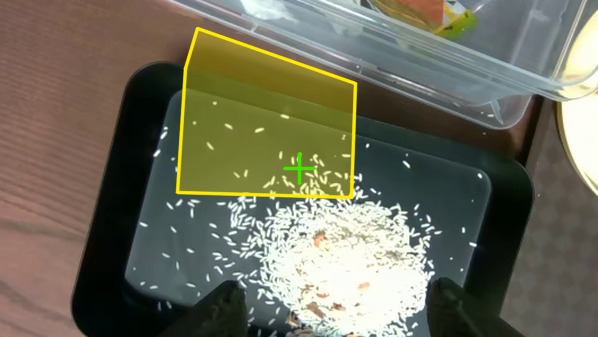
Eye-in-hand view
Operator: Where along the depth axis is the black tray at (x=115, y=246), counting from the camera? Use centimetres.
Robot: 26.1
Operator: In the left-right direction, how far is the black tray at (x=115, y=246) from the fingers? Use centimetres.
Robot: left: 15.5
